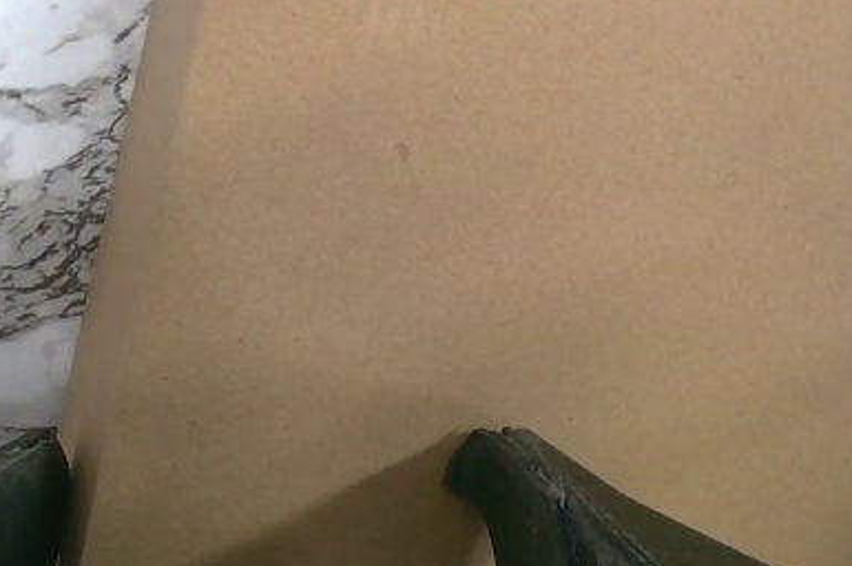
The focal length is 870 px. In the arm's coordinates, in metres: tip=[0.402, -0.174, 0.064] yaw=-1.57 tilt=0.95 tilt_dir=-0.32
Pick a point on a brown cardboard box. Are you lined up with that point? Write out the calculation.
Brown cardboard box: pixel (563, 118)
Where the gripper would land if lowered straight down: (276, 448)
Offset right in the image: about 0.048 m
Offset up in the image: about 0.058 m
Image right, in the arm's axes = (cos(yaw), sin(yaw)) = (cos(-1.57), sin(-1.57)) = (0.001, -1.000)
Image up, in the arm's axes = (-sin(yaw), cos(yaw)) = (1.000, 0.001)
Move = offset right * image right + offset up * image up = 0.048 * (0.001, -1.000) + 0.058 * (1.000, 0.001) = (0.058, -0.048) m
New position = tip + move = (0.402, -0.174) + (0.058, -0.048) = (0.460, -0.222) m
Length of the move = sqrt(0.058^2 + (-0.048)^2) = 0.075 m
Lined up (within 0.02 m)? 0.075 >= 0.02, so no
